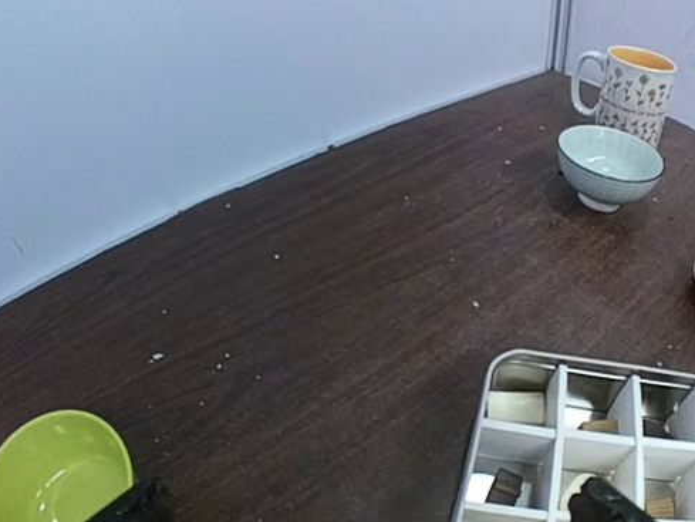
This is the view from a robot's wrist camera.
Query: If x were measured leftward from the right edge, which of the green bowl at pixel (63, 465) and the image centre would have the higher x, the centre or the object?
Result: the object
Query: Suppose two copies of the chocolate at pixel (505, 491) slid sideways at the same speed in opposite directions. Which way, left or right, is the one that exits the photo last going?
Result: left
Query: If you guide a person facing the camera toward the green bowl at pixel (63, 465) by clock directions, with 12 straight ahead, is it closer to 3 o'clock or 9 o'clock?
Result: 3 o'clock
